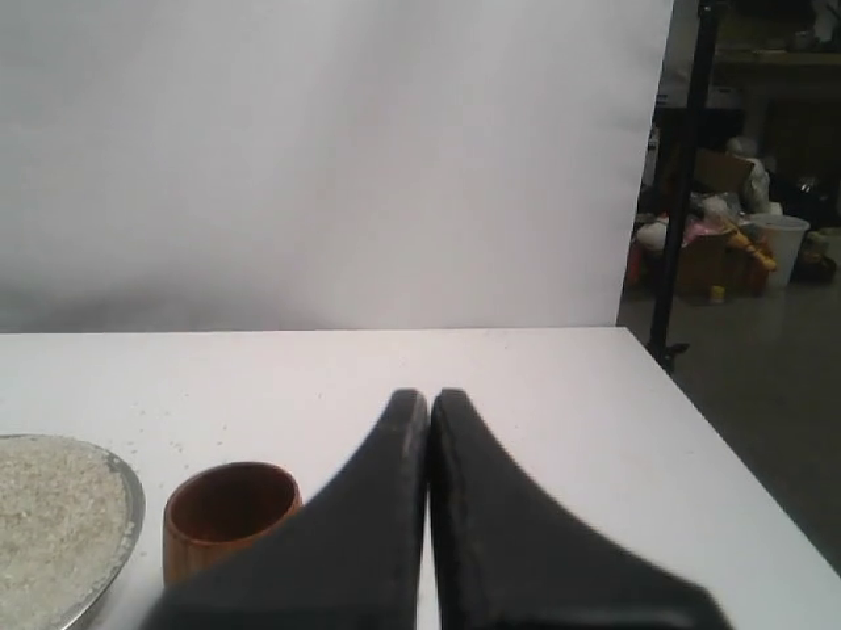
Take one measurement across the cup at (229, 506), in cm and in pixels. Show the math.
Physical size ≈ 6.9 cm
Opposite edges: (164, 542), (288, 474)
Size in the image = √((288 - 164)² + (542 - 474)²) = 141 px
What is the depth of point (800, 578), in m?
0.395
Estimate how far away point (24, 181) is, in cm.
70.0
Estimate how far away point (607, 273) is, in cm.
72.7
